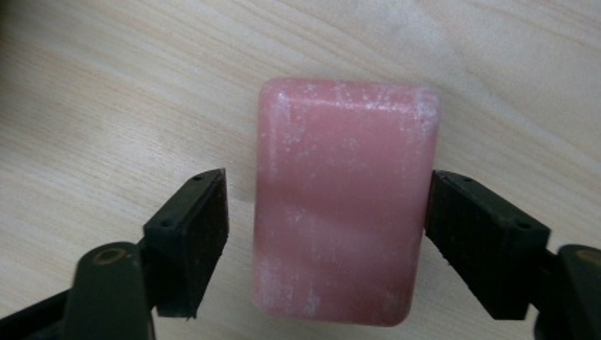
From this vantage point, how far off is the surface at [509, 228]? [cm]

6.5 centimetres

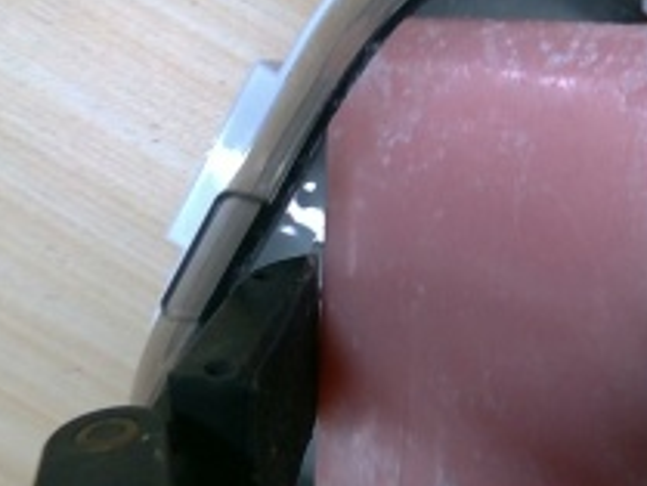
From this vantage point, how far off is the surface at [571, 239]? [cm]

7.9 centimetres

